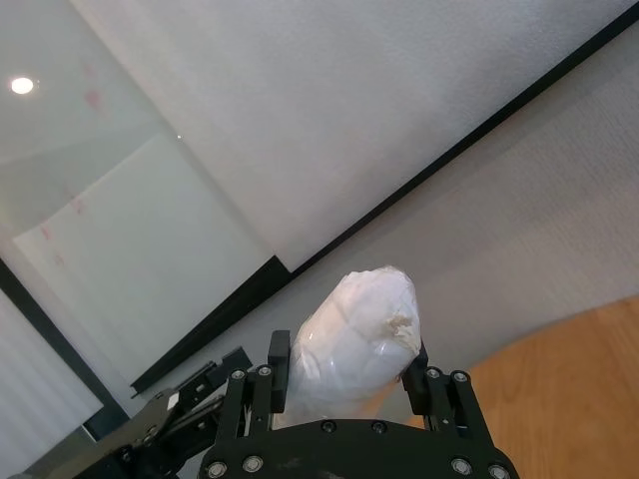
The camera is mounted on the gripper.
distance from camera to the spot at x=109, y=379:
72 in
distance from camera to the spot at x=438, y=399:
5 in
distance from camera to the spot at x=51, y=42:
32 in
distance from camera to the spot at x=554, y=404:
15 in
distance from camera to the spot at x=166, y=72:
25 in
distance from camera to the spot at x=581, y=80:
14 in
